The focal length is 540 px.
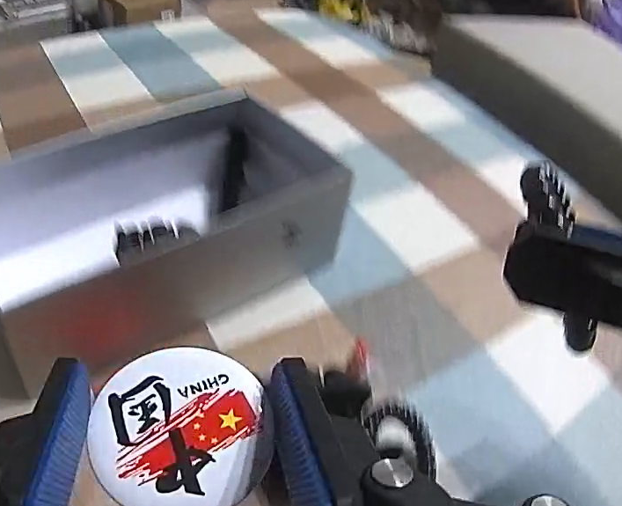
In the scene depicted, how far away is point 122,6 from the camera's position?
132.5 cm

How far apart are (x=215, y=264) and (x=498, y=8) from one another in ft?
5.150

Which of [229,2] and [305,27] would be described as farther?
[229,2]

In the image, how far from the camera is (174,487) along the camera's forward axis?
10.4 cm

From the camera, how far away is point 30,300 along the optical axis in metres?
0.177

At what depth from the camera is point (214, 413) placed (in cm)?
11.4

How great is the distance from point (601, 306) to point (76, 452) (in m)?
0.121

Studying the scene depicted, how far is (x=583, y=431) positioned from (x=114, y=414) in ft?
0.818

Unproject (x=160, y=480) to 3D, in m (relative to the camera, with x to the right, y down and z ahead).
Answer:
(-0.030, 0.048, 0.104)

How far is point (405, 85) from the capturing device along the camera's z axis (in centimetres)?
51.5

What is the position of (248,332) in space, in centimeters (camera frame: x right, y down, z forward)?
(-3.0, 3.9, 26.7)

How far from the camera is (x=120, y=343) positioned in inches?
9.00

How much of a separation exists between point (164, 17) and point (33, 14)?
37.0 centimetres

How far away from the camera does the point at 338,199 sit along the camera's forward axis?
277mm

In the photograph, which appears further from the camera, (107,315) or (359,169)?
(359,169)

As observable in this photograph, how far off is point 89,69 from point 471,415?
0.425 metres

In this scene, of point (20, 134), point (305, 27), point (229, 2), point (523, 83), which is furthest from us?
point (229, 2)

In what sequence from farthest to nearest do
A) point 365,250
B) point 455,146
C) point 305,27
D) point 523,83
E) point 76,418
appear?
point 305,27 → point 523,83 → point 455,146 → point 365,250 → point 76,418

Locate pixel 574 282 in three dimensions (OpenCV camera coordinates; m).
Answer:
(0.065, 0.007, 0.122)

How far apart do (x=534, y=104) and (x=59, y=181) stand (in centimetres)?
43.8

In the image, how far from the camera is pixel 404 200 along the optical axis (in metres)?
0.372

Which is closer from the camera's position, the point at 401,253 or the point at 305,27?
the point at 401,253

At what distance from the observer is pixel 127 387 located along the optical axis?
0.377 feet
